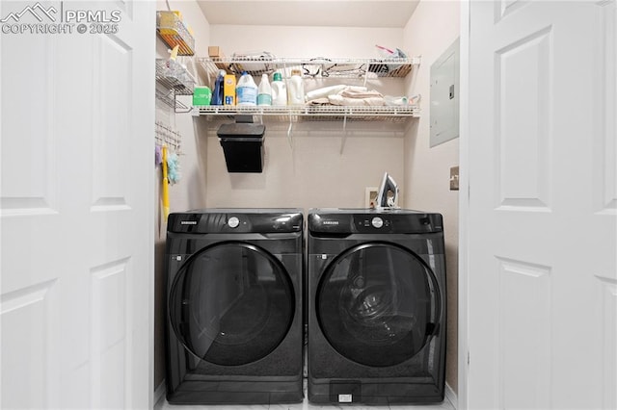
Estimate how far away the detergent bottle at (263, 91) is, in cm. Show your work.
Opposite edges: (264, 73), (264, 105)
Real size: about 20.1 cm
Size in pixels = 105 - 73 = 32 px
Focal length: about 350 px
Depth = focal length * real size / size in pixels = 350 * 20.1 / 32 = 219.8 cm
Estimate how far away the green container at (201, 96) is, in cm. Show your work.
Opposite edges: (201, 86), (201, 106)
Real size: about 12.1 cm
Size in pixels = 106 - 86 = 20 px
Depth = focal length * real size / size in pixels = 350 * 12.1 / 20 = 211.8 cm
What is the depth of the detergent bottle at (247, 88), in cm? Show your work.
Opposite edges: (246, 72), (246, 105)
Real size: about 20.4 cm
Size in pixels = 105 - 72 = 33 px
Depth = focal length * real size / size in pixels = 350 * 20.4 / 33 = 216.4 cm
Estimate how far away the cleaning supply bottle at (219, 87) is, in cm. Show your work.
Opposite edges: (219, 70), (216, 105)
Real size: about 22.0 cm
Size in pixels = sqrt((219 - 216)^2 + (105 - 70)^2) = 35 px
Depth = focal length * real size / size in pixels = 350 * 22.0 / 35 = 220.0 cm
